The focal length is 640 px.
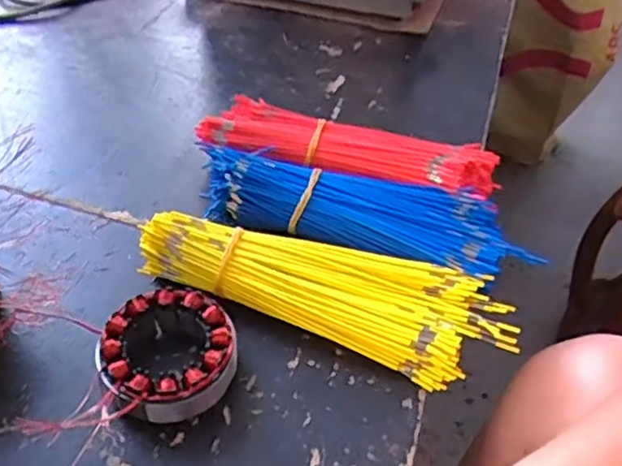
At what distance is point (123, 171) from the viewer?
58.7 centimetres

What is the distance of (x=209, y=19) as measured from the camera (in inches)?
32.93

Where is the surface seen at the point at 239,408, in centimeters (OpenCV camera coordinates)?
(-4.7, 11.5, 41.8)

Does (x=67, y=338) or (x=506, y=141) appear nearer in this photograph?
(x=67, y=338)

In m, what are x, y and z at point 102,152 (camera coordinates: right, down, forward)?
(-0.201, -0.078, 0.608)

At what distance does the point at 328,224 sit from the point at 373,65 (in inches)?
12.54

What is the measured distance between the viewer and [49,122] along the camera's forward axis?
0.64 metres

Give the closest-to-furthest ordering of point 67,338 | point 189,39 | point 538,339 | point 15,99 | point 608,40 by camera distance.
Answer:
point 67,338
point 15,99
point 189,39
point 608,40
point 538,339

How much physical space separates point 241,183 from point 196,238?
69 millimetres

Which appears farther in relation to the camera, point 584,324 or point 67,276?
point 584,324

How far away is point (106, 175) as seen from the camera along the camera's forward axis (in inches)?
22.83

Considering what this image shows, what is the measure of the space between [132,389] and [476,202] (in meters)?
0.30

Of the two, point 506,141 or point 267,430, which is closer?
point 267,430

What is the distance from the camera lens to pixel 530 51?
129.9cm

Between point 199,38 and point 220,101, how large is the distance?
14.1cm

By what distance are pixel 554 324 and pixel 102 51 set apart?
1035 mm

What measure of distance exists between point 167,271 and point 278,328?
0.301ft

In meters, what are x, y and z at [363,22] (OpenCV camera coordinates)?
(0.066, -0.268, 0.824)

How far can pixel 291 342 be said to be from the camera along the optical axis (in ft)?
1.51

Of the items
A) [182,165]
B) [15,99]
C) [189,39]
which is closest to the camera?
[182,165]

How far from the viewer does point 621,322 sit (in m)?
1.27

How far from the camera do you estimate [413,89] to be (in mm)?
728

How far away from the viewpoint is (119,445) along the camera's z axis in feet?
1.29
